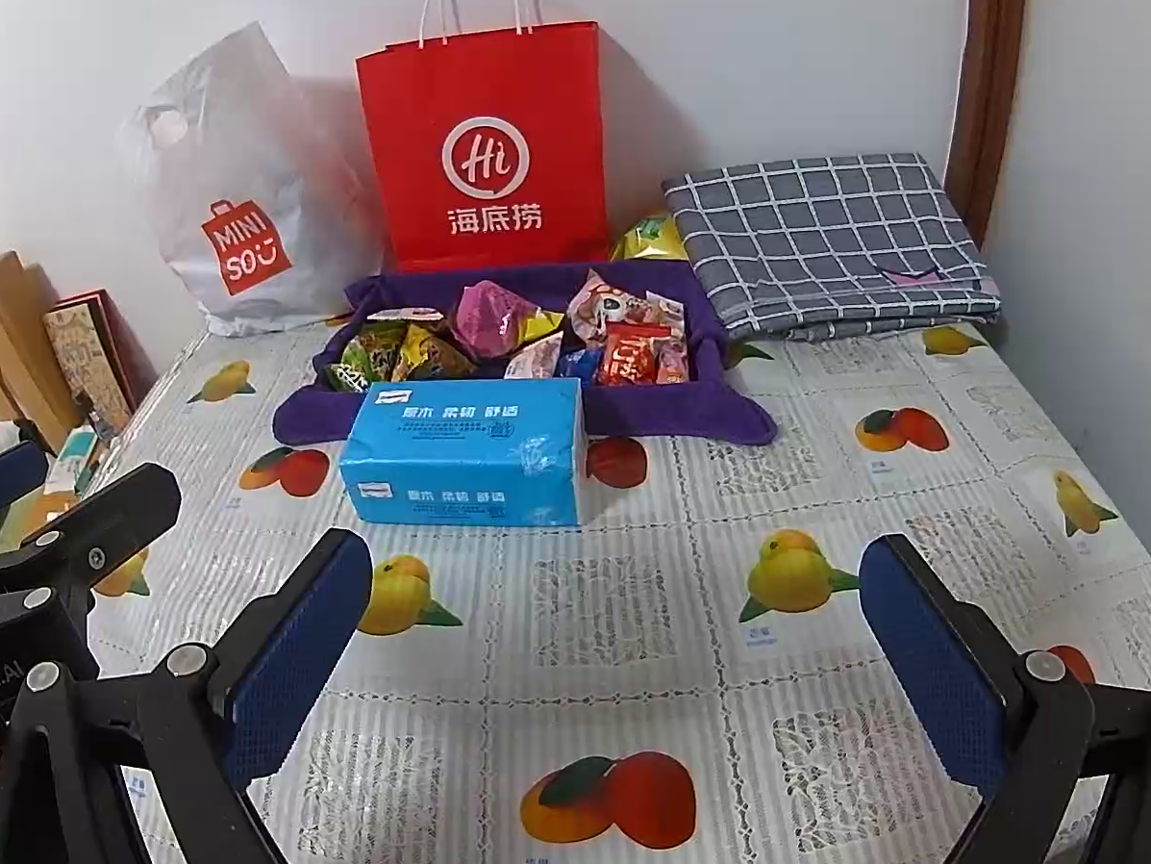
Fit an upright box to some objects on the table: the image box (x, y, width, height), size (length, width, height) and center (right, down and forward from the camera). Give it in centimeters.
1. blue tissue box: [339, 378, 246, 148], [15.5, 7.6, 6.0], [-7.0, 1.8, 39.3] cm

